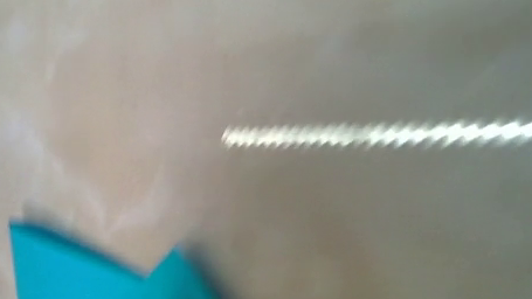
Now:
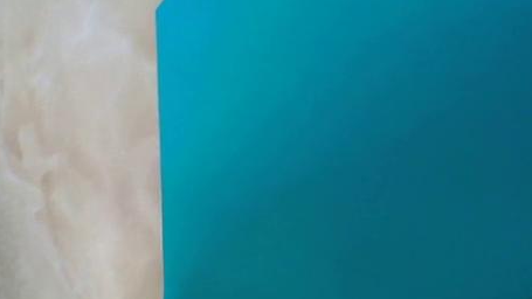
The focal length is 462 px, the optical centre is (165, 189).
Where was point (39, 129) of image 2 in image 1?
out of view
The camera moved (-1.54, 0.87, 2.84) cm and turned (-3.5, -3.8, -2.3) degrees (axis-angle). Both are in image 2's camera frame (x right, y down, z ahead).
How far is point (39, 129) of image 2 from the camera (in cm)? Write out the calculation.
In image 1: out of view, so can't triangulate
Depth ≈ 12.3 cm
